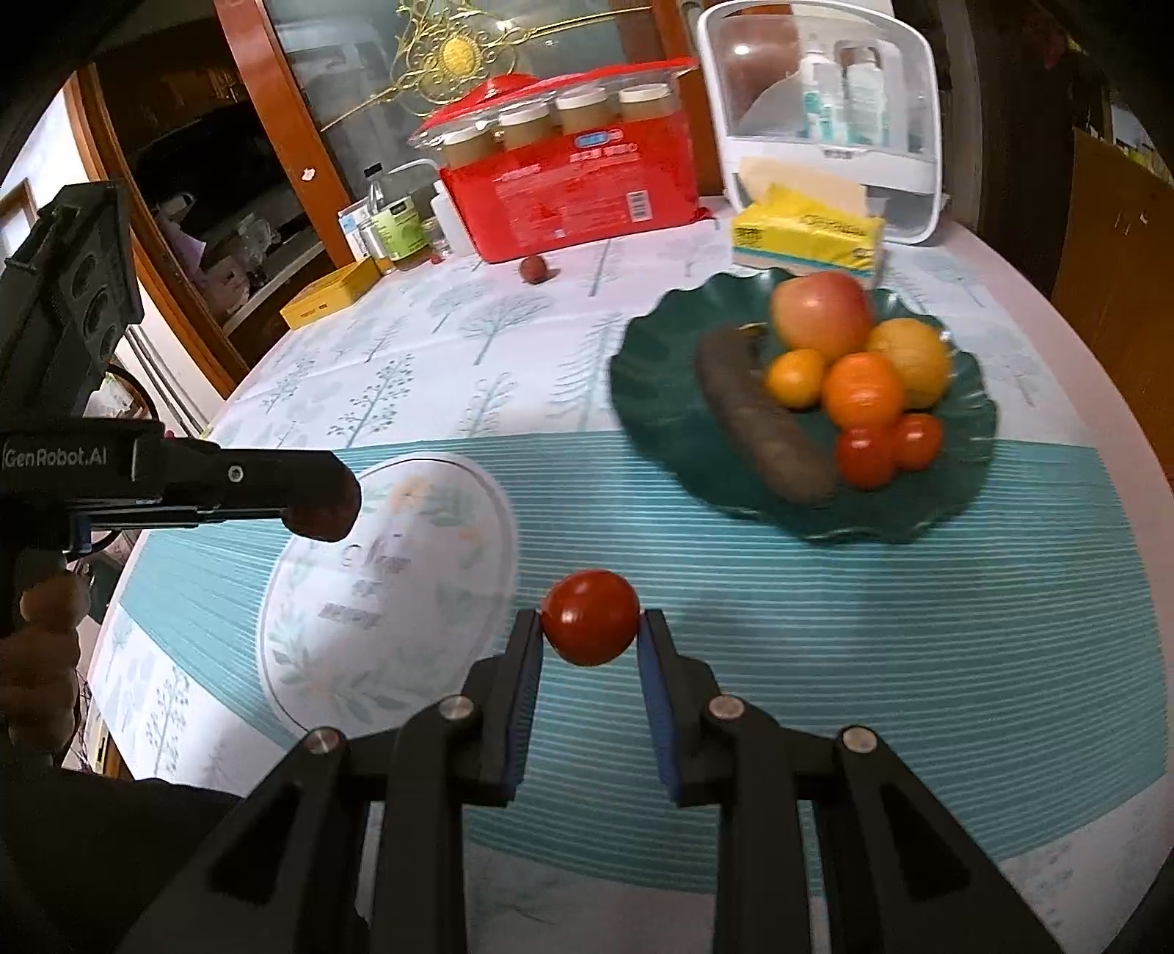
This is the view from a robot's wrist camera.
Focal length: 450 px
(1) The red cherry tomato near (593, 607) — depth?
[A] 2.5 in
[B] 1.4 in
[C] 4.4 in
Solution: [C] 4.4 in
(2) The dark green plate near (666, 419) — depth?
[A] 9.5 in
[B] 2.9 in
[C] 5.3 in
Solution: [A] 9.5 in
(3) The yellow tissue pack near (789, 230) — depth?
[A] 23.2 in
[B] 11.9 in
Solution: [B] 11.9 in
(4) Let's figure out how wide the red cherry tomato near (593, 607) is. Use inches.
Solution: 1.0 in
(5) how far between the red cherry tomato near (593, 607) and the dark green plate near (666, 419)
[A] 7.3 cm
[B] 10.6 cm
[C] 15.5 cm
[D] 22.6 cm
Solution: [C] 15.5 cm
